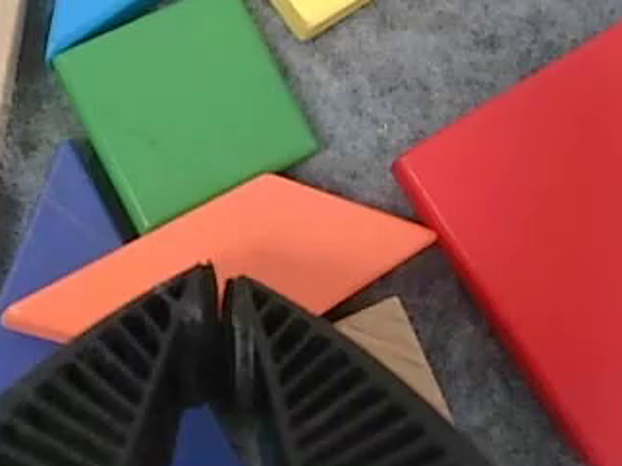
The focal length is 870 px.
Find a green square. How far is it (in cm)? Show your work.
Location: (184, 101)
Endpoints: (97, 148), (276, 60)
Apparent size = sqrt((276 - 97)^2 + (148 - 60)^2) = 199 px
Actual size ≈ 3.4 cm
Depth = focal length * actual size / apparent size = 870 * 3.4 / 199 = 14.9 cm
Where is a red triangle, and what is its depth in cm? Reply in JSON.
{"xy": [536, 192], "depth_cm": 15.3}
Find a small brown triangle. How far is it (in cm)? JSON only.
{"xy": [381, 329], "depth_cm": 14.1}
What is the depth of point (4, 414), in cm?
9.2
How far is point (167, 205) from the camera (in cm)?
14.3
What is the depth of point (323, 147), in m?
0.157
